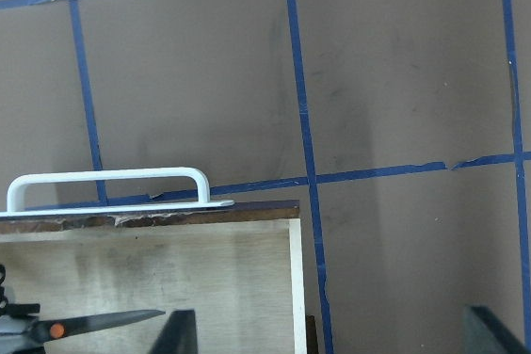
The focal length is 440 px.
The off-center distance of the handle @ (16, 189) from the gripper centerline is 239 millimeters to the left.
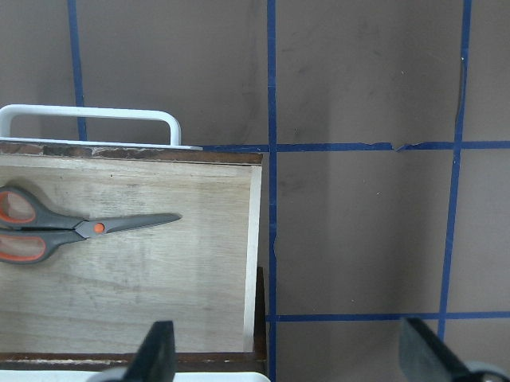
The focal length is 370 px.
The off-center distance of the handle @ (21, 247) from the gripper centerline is 235 millimeters to the left.
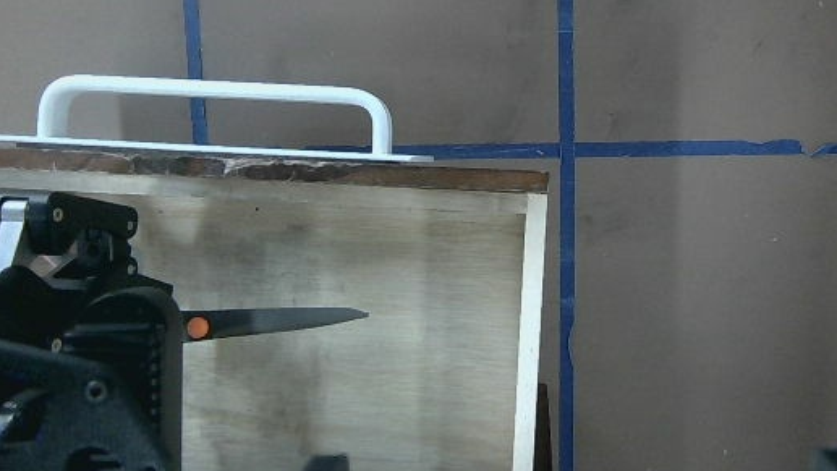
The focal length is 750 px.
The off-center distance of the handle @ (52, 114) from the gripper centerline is 228 millimeters to the left.
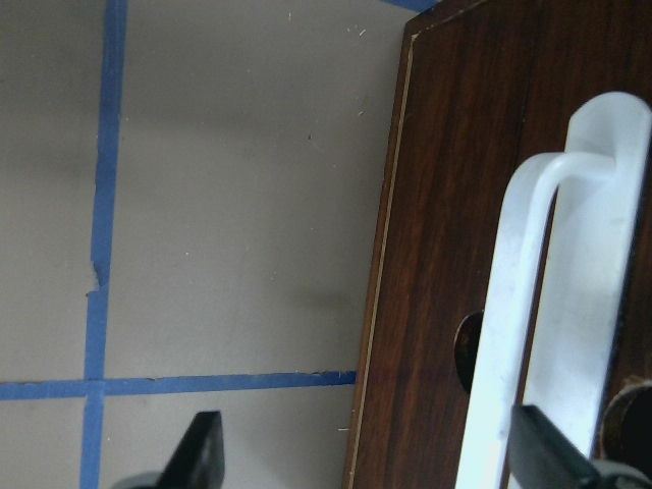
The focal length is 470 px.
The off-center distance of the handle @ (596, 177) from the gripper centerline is 75 millimeters to the right.
